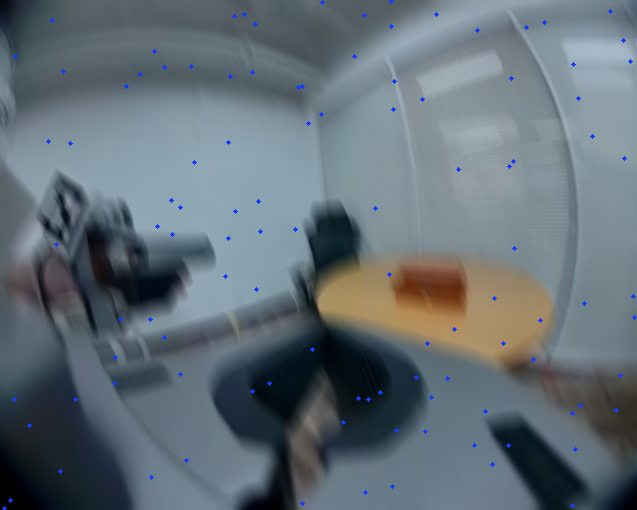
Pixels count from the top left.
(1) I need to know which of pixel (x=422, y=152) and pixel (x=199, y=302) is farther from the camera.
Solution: That would be pixel (x=199, y=302).
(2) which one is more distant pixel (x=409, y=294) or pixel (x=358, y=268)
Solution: Pixel (x=358, y=268) is more distant.
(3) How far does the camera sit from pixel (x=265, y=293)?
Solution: Around 2.01 m.
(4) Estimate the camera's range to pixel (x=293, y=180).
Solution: Pixel (x=293, y=180) sits about 1.99 m away.
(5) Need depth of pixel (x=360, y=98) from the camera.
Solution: That's 1.30 m.
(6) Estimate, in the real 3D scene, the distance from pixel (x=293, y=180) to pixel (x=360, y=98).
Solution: Around 1.18 m, point to point.
